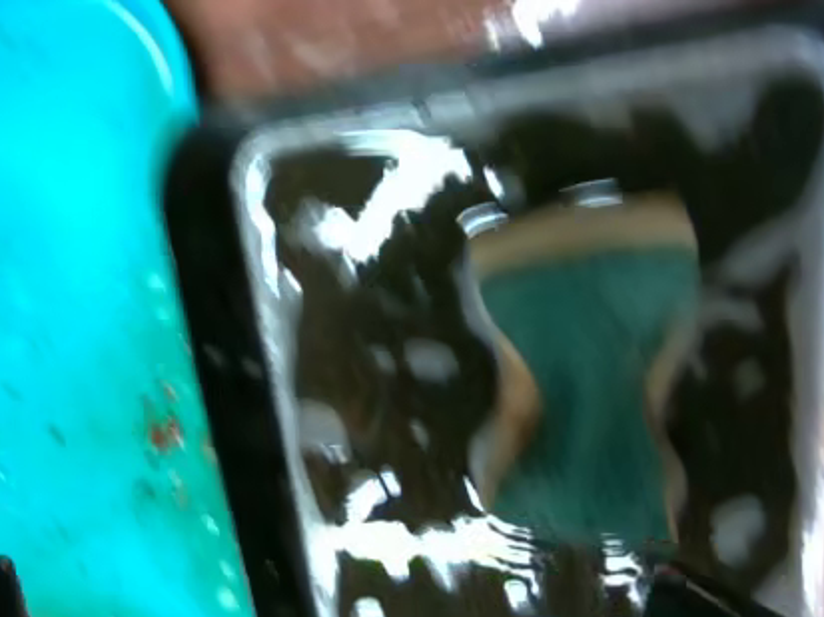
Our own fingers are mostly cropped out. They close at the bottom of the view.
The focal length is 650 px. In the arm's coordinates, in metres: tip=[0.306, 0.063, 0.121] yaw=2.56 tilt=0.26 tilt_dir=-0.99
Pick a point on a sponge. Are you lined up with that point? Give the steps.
Sponge: at (587, 380)
Spot straight below the gripper: (422, 344)
Offset right in the image ≈ 0.047 m
Offset up in the image ≈ 0.001 m
Image right, in the arm's axes = (cos(yaw), sin(yaw)) = (cos(2.56), sin(2.56)) = (-0.836, 0.549)
Image up, in the arm's axes = (-sin(yaw), cos(yaw)) = (-0.549, -0.836)
Move = offset right × image right + offset up × image up = 0.047 × (-0.836, 0.549) + 0.001 × (-0.549, -0.836) = (-0.040, 0.025) m
Target = tip + move = (0.306, 0.063) + (-0.040, 0.025) = (0.266, 0.088) m
Length of the move = √((-0.040)² + 0.025²) = 0.047 m
Lined up (within 0.02 m)? 0.047 ≥ 0.02, so no
